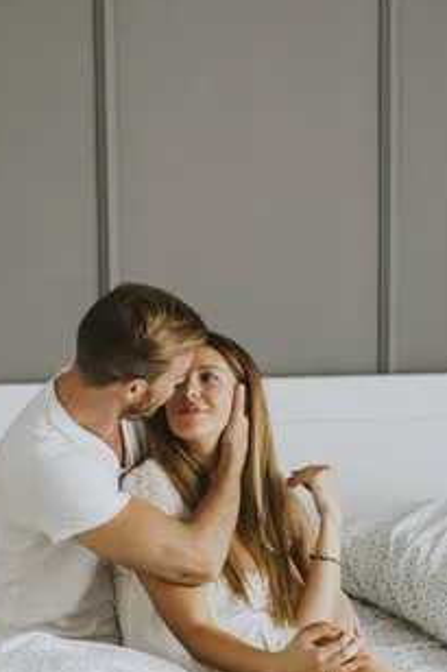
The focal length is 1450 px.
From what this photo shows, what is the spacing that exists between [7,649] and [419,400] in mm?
1563

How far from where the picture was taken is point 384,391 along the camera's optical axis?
3.33 metres

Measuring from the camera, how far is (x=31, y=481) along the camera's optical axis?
2116mm

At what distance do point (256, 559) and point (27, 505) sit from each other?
0.42m

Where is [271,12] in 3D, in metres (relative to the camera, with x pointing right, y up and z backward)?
(0.11, 0.73, -3.33)

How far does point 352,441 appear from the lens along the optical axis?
3332 millimetres

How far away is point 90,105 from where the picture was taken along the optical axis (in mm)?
3291

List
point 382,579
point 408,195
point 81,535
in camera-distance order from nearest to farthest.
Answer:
point 81,535 < point 382,579 < point 408,195

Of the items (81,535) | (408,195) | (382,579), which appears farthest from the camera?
(408,195)

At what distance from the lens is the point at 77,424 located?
2.18m

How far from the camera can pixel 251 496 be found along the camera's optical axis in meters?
2.37

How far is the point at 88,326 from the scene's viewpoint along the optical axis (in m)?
2.16

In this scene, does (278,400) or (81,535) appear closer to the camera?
(81,535)

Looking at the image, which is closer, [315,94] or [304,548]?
[304,548]

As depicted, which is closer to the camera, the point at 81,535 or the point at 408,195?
the point at 81,535

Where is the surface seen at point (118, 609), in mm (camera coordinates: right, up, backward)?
(-165, -431, -2270)

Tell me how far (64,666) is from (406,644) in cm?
102

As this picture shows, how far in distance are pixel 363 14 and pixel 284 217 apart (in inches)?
19.4

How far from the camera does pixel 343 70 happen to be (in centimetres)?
336

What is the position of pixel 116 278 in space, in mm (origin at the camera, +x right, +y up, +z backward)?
(-243, 131, -3302)

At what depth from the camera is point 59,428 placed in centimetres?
215

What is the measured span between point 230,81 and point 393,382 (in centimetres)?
78

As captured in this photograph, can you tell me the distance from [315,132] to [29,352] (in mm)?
828
